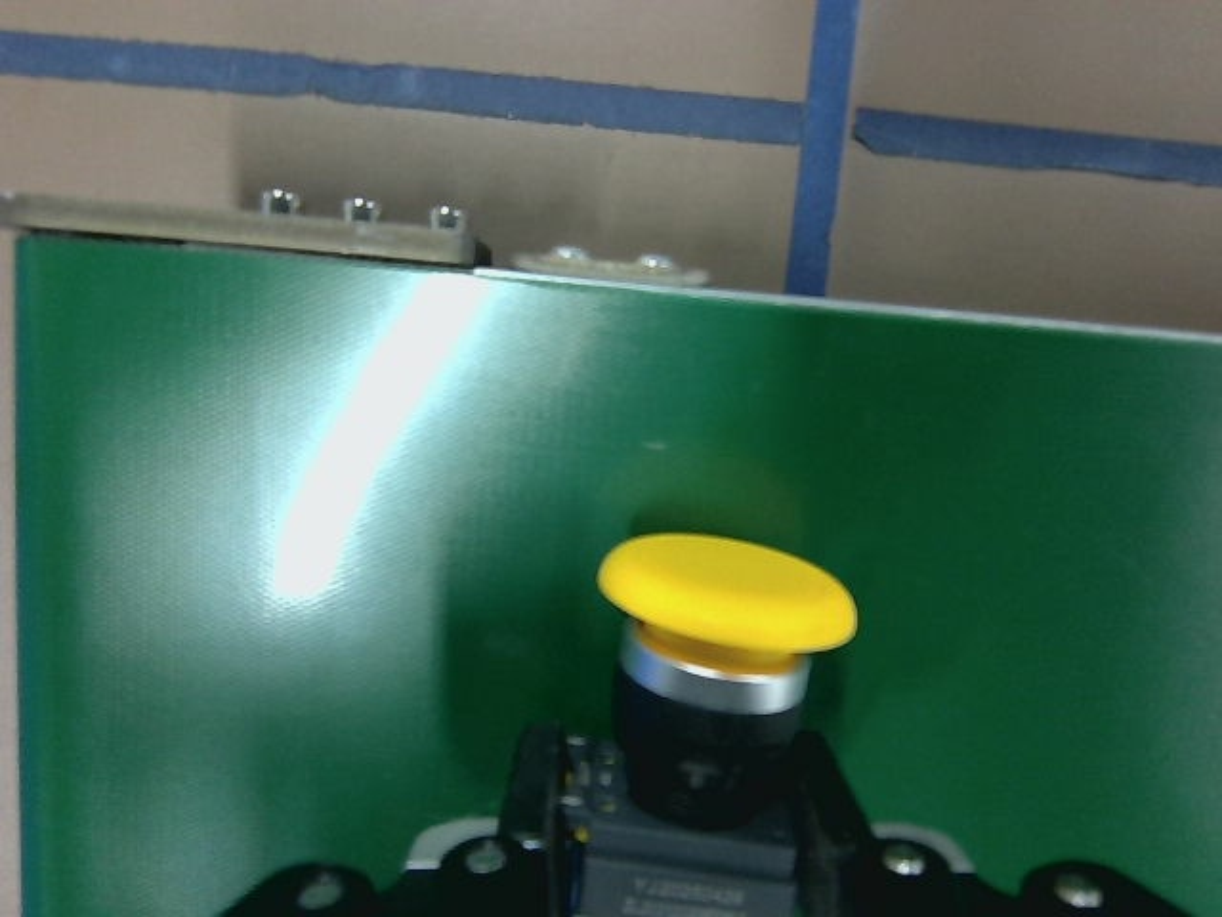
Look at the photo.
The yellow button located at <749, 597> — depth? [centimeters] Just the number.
13.7
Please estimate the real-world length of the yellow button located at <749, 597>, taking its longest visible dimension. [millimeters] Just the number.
42
